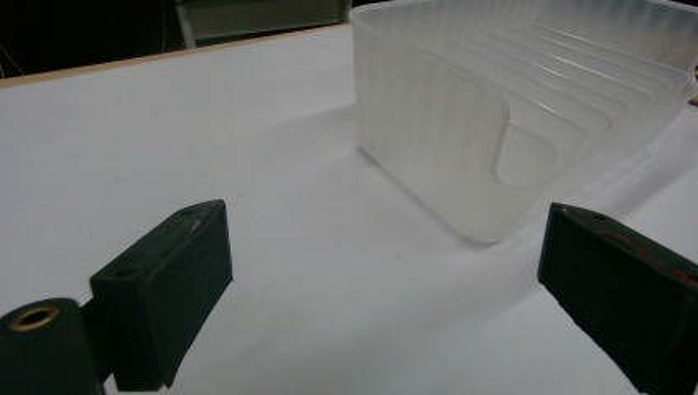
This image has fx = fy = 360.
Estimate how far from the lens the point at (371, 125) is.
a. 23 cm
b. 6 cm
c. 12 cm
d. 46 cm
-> a.
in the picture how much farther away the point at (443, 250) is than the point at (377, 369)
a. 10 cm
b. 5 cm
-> b.
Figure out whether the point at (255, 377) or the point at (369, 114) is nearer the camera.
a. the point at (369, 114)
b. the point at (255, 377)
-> b.
